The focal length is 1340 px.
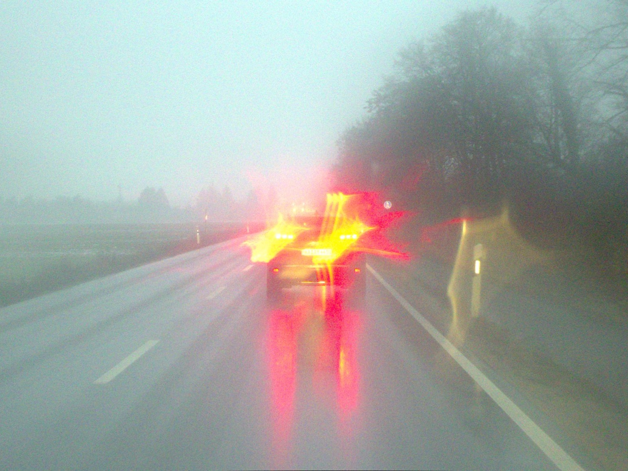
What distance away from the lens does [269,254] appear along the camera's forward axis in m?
22.5

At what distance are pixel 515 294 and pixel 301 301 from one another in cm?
445

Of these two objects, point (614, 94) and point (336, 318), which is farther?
point (614, 94)

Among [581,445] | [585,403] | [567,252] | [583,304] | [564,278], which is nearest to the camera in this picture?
[581,445]

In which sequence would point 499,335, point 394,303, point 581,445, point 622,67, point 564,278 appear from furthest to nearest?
point 622,67 > point 564,278 > point 394,303 > point 499,335 > point 581,445

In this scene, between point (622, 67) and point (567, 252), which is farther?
point (622, 67)

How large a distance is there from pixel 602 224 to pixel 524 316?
10393 millimetres

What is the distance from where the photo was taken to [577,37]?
3952 centimetres

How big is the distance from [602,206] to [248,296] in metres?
9.82

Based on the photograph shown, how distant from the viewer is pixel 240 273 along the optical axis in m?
22.7

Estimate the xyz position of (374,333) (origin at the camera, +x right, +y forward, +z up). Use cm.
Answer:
(101, 2261, -163)

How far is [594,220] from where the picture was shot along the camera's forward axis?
29743mm

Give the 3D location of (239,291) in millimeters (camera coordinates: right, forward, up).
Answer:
(-1246, 22598, -942)

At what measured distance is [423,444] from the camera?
29.0 ft

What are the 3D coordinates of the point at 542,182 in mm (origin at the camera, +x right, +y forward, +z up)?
(6781, 39867, 1562)

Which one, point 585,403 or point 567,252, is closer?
point 585,403

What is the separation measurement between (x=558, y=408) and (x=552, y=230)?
2547 centimetres

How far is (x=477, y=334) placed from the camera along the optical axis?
18071 millimetres

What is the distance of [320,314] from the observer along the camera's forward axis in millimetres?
22681

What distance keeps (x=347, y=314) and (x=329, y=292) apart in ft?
1.78

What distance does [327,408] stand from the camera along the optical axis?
22498 millimetres

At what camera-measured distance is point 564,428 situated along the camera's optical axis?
33.0 feet

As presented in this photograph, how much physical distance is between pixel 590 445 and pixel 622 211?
20.1 m
